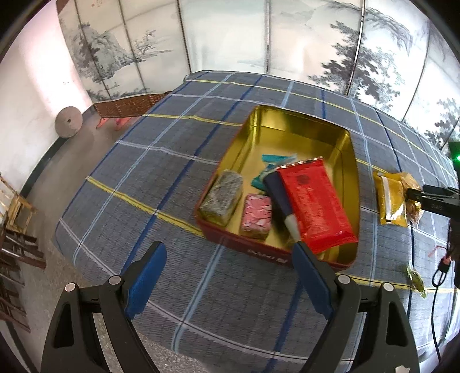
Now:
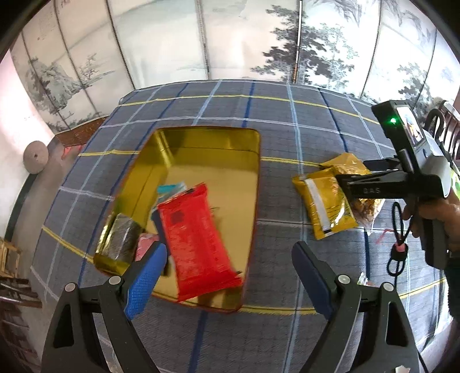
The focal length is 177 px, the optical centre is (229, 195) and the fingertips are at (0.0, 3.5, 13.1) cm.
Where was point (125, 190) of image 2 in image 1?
[230, 150]
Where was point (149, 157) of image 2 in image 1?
[248, 128]
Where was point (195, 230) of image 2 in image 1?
[321, 192]
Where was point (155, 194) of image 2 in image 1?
[256, 162]
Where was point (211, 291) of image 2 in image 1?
[337, 244]
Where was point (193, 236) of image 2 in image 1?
[320, 197]
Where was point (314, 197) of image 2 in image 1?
[385, 192]
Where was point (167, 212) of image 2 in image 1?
[290, 174]
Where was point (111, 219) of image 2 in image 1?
[216, 174]
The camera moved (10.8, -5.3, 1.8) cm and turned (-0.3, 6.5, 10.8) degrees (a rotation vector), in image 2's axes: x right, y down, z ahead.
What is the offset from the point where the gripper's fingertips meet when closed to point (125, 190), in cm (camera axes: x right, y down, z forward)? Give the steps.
Same point in image 1: (230, 150)
Lens distortion: too large to triangulate
Depth: about 21.3 cm
Right of the camera: about -14.2 cm
Down from the camera: about -0.6 cm
Offset = (right, down, depth) - fingertips = (-14.2, -0.6, 21.3) - (0.0, 3.5, 13.1) = (-14.2, -4.1, 8.2) cm
Between the fingers? no
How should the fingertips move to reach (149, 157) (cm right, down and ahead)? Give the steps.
Same point in image 1: (248, 128)
Lens distortion: too large to triangulate
Depth: about 26.2 cm
Right of the camera: about -12.9 cm
Down from the camera: about -6.0 cm
Offset = (right, down, depth) - fingertips = (-12.9, -6.0, 26.2) - (0.0, 3.5, 13.1) = (-12.9, -9.5, 13.1) cm
Between the fingers? no
